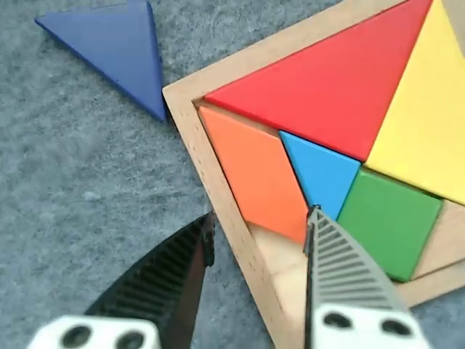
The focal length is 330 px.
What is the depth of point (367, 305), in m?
0.078
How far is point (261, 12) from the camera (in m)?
0.134
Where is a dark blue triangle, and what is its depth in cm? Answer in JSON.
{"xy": [116, 47], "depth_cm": 12.8}
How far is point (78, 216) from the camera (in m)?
0.144
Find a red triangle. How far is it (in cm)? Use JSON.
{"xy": [327, 87], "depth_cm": 12.5}
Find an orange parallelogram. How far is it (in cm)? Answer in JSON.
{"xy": [255, 174], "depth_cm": 12.9}
